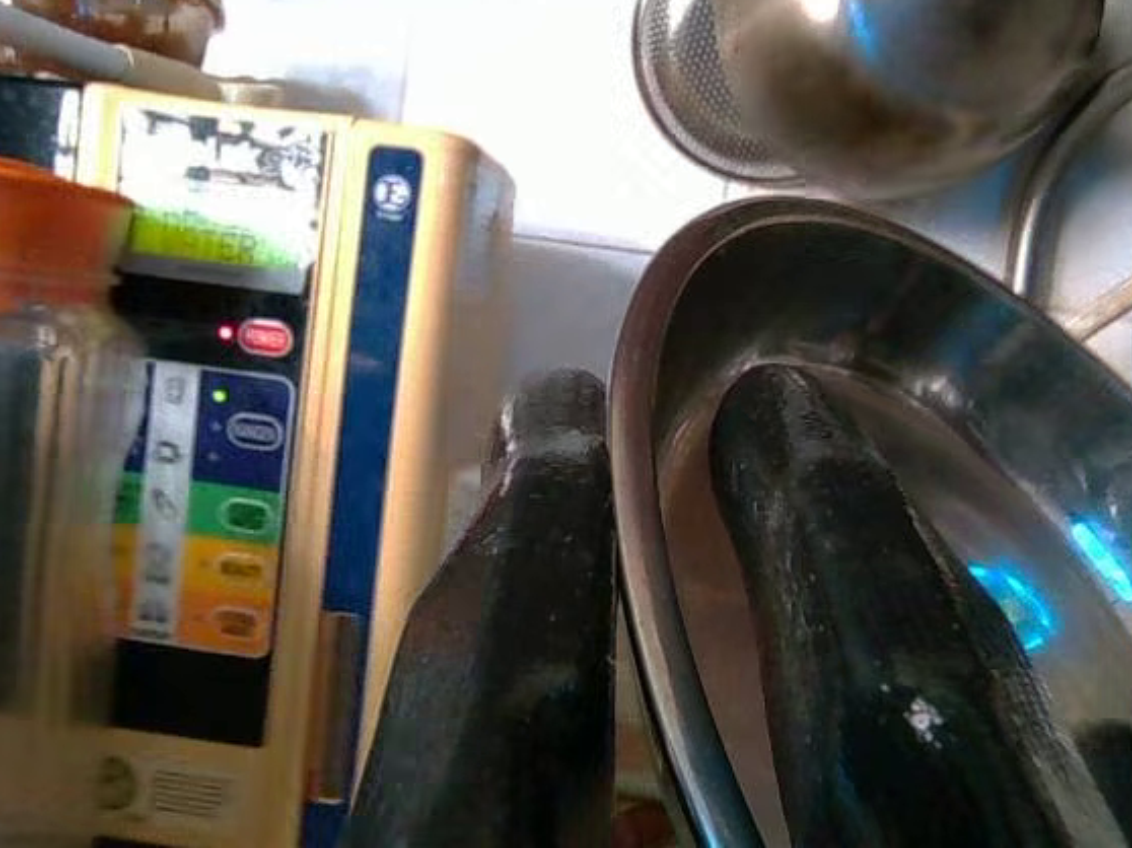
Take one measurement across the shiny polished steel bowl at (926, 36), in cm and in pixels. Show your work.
Real size: about 16.7 cm
Edges: (719, 36), (1096, 36)
Apparent size = 1096 - 719 = 377 px
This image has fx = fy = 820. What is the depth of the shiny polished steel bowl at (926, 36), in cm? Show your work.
Distance = focal length * real size / apparent size = 820 * 16.7 / 377 = 36.3 cm
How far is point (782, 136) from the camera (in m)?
0.390
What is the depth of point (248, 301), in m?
0.290
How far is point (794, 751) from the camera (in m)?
0.063
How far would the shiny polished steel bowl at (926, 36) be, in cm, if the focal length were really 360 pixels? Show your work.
Distance = focal length * real size / apparent size = 360 * 16.7 / 377 = 15.9 cm
